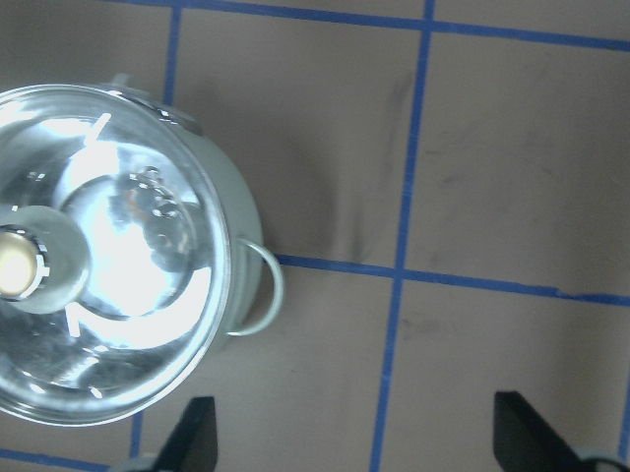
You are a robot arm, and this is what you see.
> Depth-wise, how much farther is the point at (x=44, y=438) than the point at (x=91, y=88)? Measure in centimeters. Leave out the unit.
15.2
> Depth-wise, how much farther is the point at (x=424, y=390) than the point at (x=515, y=398)? Measure in centimeters. Leave out the unit.
31.3
> Depth-wise, how much farther is the point at (x=386, y=316) than the lid at (x=129, y=324)? Measure in centimeters. Leave out the unit.
6.1
